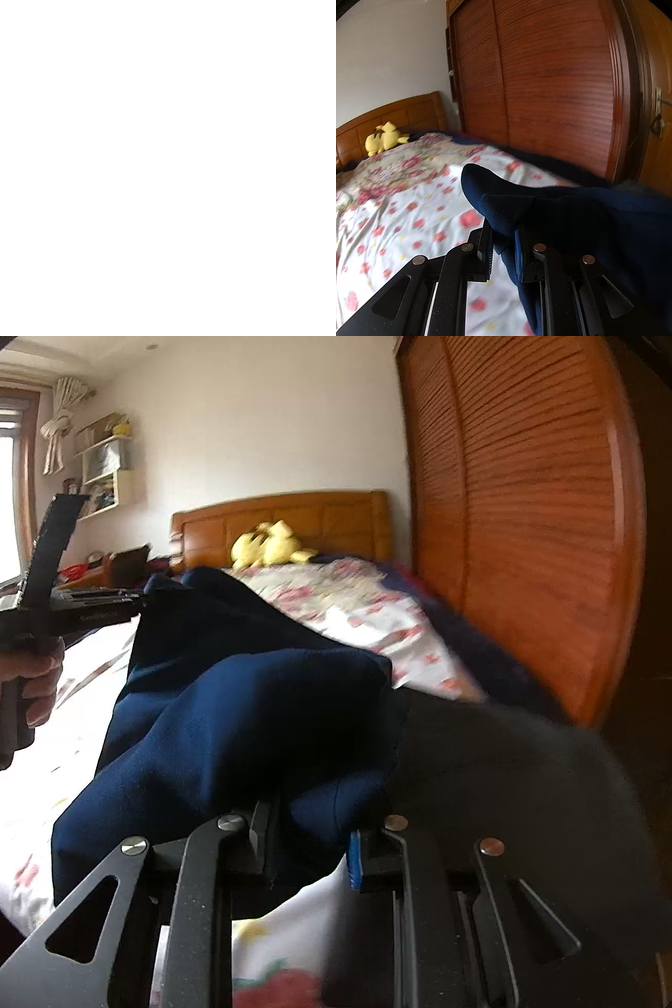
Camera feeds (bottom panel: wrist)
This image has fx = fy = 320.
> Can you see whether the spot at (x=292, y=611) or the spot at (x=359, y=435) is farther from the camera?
The spot at (x=359, y=435) is deeper.
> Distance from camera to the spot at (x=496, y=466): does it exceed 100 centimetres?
no
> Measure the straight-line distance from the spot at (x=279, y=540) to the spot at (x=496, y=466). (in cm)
Best guess: 126.2 centimetres.
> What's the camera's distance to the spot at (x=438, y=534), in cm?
Around 112.1 centimetres.
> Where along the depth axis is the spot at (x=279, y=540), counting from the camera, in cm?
I'd say 158.9 centimetres.
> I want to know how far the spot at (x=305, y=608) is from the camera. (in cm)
Maybe 107.6 centimetres.
